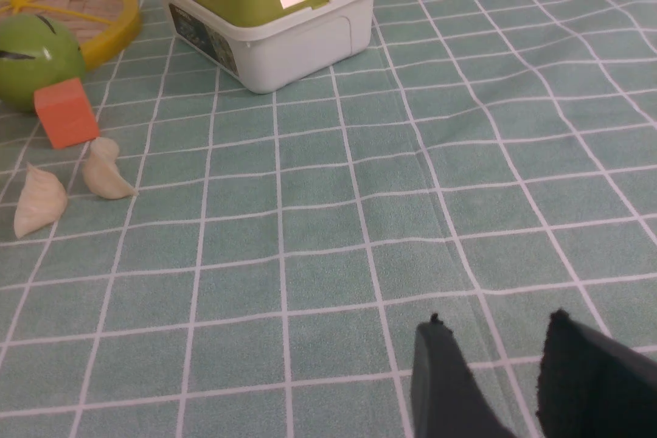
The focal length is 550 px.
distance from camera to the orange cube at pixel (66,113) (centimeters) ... 40.2
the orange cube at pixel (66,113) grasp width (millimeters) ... 37
